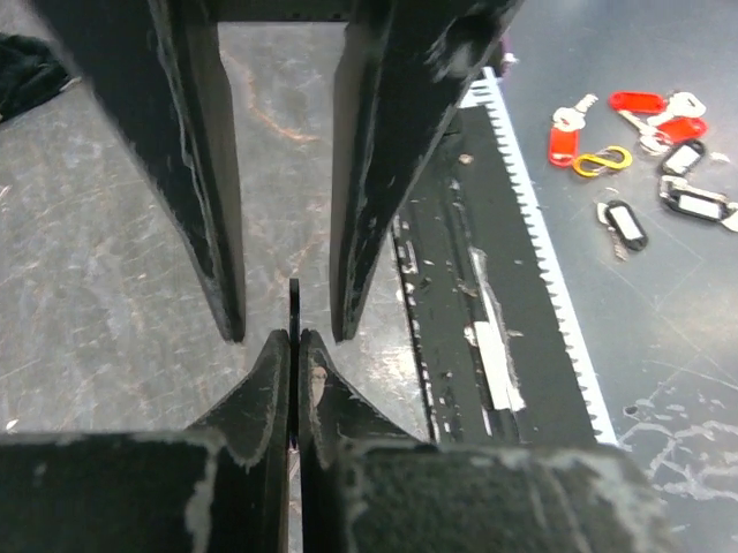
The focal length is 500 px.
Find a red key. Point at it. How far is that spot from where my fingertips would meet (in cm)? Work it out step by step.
Where the fingertips would meet: at (295, 340), depth ≈ 14.9 cm
Red key: at (641, 103), depth ≈ 46.8 cm
Forward = object depth - fingertip depth = 46.8 - 14.9 = 31.9 cm
Right of the fingertips ≈ 32.4 cm
Down from the fingertips ≈ -18.5 cm
Distance = √(forward² + right² + down²) = √(31.9² + 32.4² + (-18.5)²) = 49.1 cm
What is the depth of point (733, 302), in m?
0.387
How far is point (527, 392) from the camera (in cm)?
37.5
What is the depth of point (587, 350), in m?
0.383
